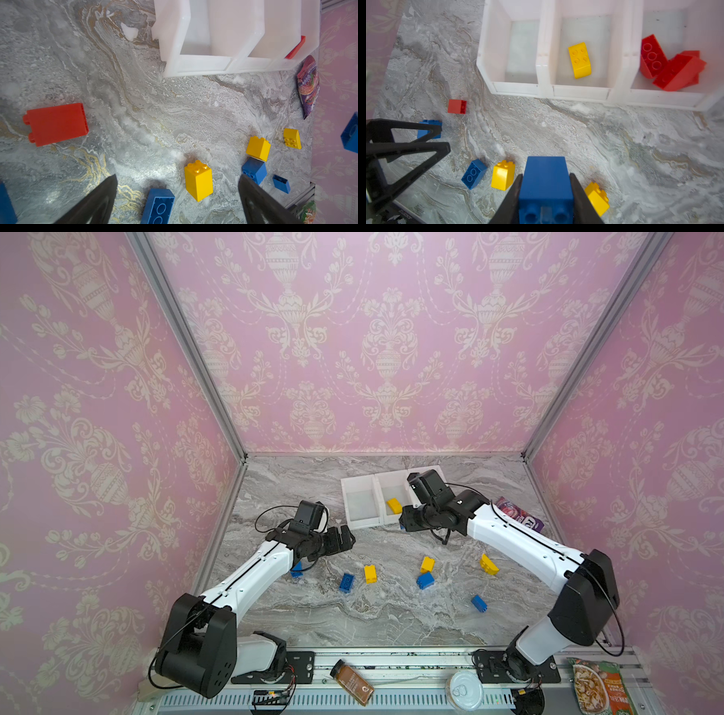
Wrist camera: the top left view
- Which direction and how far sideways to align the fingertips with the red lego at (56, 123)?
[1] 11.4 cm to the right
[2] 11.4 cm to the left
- 2
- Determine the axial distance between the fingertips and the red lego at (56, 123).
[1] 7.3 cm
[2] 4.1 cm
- 2
